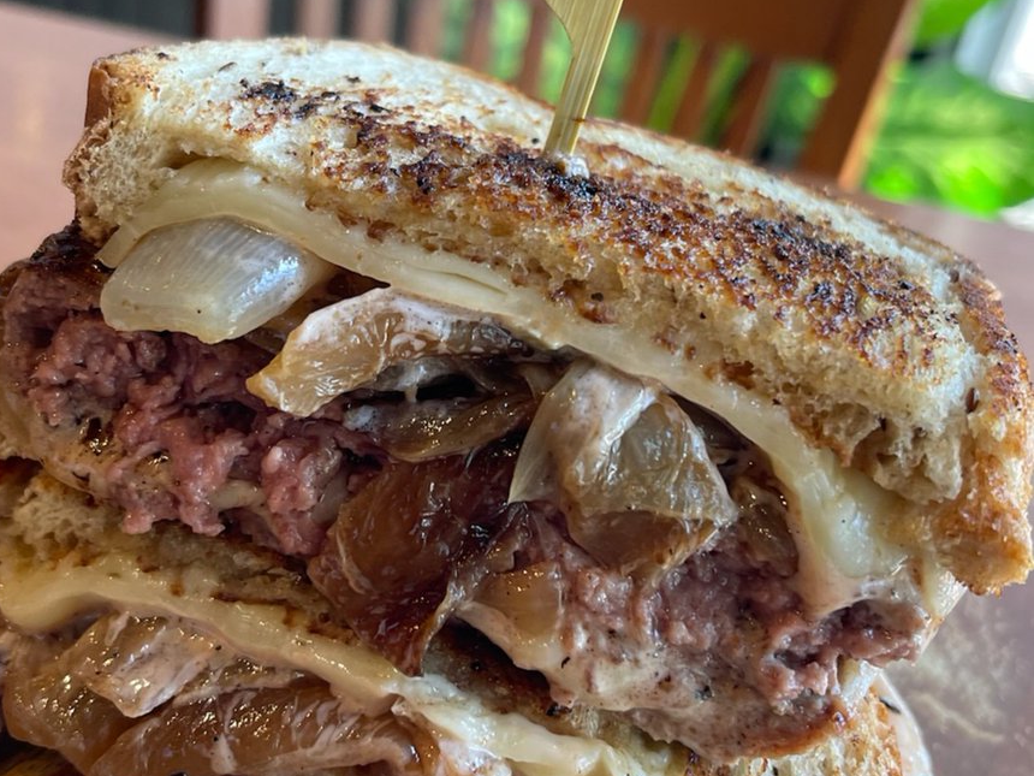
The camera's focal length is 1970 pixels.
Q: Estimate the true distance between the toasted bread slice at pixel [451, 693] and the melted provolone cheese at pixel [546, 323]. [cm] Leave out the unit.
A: 4.8
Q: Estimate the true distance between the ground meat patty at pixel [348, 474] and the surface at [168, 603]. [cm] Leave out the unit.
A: 2.9
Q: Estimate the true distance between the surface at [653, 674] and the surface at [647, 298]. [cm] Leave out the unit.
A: 4.4
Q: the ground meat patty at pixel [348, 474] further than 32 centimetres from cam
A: no
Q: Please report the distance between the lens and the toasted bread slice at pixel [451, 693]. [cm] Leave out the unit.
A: 24.2
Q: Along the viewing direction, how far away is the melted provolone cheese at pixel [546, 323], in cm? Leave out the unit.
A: 22.8
